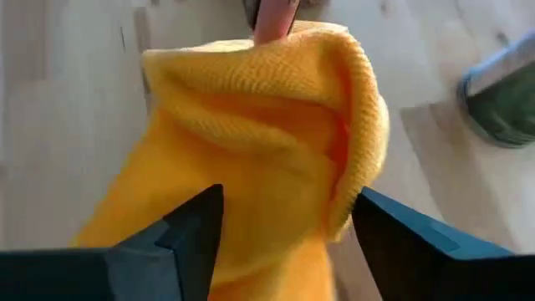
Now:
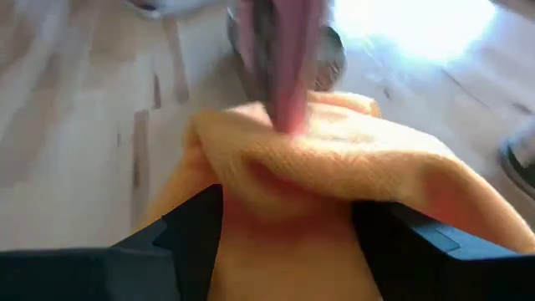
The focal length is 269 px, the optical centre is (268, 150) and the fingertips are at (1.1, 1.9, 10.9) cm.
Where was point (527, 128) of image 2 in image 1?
[494, 60]
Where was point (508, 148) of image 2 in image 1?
[469, 81]
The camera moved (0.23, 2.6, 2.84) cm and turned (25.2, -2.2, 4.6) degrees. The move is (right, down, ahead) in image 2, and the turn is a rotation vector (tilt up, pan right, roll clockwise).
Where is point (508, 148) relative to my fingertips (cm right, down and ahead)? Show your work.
Same point in image 1: (469, 81)
Lens distortion: small
With the camera's turn undone = (469, 81) rotated by (-25.2, 2.2, -4.6) degrees = (478, 185)
Shift in y = 185 - 148 = 37 px
Pixels from centre = 185 - 150 = 35 px
Depth = (focal length × move down - pixels from centre × move ahead) / shift = (269 × 2.6 - 35 × 2.84) / 37 = (699.4 - 99.4) / 37 = 600 / 37 = 16.2 cm
Right of the camera ≈ 14.7 cm
Down from the camera ≈ -0.1 cm
Offset = (right, down, depth) - fingertips = (14.7, -0.1, 16.2) - (1.1, 1.9, 10.9) = (13.6, -2.0, 5.3) cm
Between the fingers? no
